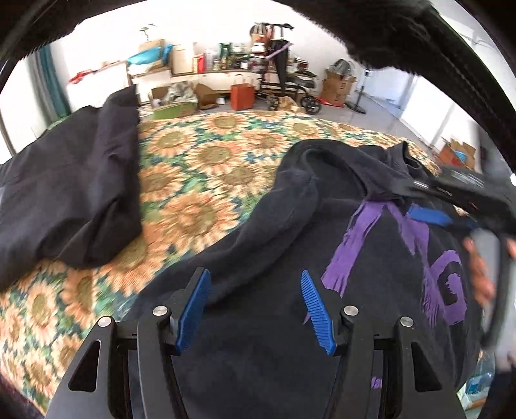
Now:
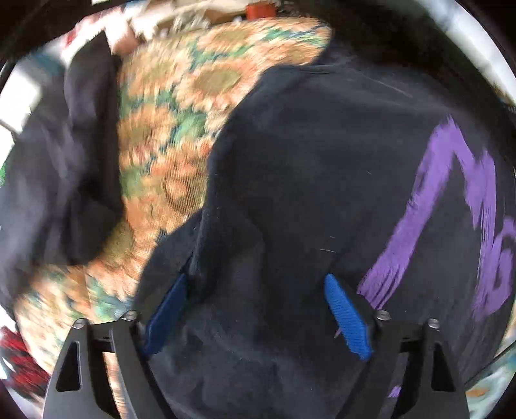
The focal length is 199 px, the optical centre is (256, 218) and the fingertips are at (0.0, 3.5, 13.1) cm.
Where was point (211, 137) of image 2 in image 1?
[210, 192]
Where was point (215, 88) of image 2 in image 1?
[214, 159]
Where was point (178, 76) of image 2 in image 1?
[187, 146]
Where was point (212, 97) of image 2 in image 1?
[212, 165]
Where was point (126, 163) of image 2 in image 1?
[145, 198]
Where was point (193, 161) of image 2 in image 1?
[198, 205]
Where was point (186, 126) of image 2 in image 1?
[193, 181]
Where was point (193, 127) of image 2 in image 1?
[198, 183]
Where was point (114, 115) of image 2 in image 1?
[137, 162]
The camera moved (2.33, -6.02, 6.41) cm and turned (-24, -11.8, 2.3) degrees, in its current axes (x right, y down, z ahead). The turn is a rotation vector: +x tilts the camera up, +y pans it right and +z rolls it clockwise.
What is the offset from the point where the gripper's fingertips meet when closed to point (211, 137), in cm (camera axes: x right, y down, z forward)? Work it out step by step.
Same point in image 1: (210, 192)
Lens distortion: too large to triangulate
Estimated depth: about 13.7 cm
Right of the camera: about -3.3 cm
Down from the camera: about -6.0 cm
From the fingertips = (right, down, depth) - fingertips = (-3.3, -6.0, 13.7) - (0.0, 3.5, 13.1) = (-3.3, -9.5, 0.6) cm
Is that point where the fingertips would close? no
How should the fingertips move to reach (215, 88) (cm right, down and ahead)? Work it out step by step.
Same point in image 1: (214, 159)
Lens distortion: too large to triangulate
Estimated depth: about 14.5 cm
Right of the camera: about -3.5 cm
Down from the camera: about -11.4 cm
From the fingertips = (right, down, depth) - fingertips = (-3.5, -11.4, 14.5) - (0.0, 3.5, 13.1) = (-3.5, -14.9, 1.4) cm
Is that point where the fingertips would close? no
